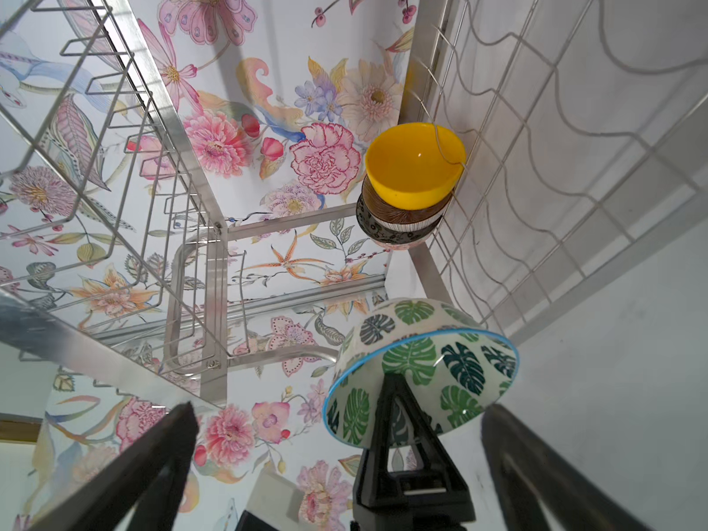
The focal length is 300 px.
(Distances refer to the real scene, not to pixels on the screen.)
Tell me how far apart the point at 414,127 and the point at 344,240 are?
1.308ft

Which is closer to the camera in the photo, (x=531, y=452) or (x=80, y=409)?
(x=531, y=452)

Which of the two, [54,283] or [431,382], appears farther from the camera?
[54,283]

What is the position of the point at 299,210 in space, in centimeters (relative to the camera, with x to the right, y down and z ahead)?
(-11.7, -11.0, 61.9)

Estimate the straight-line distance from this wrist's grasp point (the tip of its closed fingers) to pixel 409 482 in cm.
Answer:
12.3

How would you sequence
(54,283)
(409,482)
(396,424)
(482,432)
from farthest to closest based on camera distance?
1. (54,283)
2. (396,424)
3. (409,482)
4. (482,432)

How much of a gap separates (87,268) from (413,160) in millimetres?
683

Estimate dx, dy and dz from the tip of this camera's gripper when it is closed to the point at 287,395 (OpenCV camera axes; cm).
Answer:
(-17.2, 26.8, 68.2)

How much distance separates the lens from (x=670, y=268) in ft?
0.651

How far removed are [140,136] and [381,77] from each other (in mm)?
360

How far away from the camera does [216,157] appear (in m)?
0.469

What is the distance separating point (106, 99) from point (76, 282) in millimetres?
444

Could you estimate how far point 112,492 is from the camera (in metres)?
0.061

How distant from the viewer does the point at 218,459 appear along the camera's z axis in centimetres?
70.2

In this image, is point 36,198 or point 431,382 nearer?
point 431,382

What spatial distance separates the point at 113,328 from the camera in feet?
2.554

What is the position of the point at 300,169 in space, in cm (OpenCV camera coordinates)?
(-10.0, -16.6, 53.4)

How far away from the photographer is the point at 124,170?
0.452 metres

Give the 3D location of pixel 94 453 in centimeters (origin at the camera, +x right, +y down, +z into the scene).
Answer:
(-61.7, 41.6, 68.2)

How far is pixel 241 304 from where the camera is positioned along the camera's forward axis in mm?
841

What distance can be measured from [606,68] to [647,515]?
1.005 feet

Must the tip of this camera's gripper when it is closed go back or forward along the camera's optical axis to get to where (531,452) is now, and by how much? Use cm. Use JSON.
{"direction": "back", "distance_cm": 1.9}

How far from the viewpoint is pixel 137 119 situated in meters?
0.400

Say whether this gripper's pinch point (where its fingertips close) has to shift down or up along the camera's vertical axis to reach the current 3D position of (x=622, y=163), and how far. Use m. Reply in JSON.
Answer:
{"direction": "up", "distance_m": 0.111}

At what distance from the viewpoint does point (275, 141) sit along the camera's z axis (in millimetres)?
477

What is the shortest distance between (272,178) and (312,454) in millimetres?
606

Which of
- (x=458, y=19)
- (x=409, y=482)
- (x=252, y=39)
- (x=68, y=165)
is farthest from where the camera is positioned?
(x=68, y=165)
